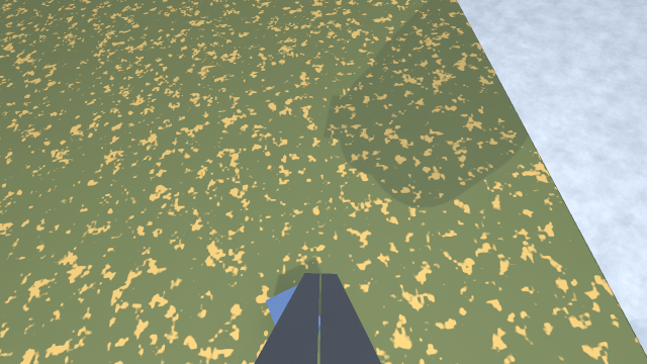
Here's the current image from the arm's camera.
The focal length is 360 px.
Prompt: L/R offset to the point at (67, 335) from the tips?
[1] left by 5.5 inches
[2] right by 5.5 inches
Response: [1]

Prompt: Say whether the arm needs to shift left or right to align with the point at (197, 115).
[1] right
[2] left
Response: [2]

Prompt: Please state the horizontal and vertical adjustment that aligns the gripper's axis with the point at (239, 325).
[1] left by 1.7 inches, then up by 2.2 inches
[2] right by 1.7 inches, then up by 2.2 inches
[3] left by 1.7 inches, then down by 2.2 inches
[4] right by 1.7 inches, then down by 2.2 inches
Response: [3]

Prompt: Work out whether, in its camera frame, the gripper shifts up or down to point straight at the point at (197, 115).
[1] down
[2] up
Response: [2]

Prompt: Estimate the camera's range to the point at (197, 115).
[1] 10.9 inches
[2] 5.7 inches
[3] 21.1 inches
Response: [1]

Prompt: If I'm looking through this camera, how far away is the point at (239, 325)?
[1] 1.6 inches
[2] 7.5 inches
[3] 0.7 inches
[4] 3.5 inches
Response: [2]

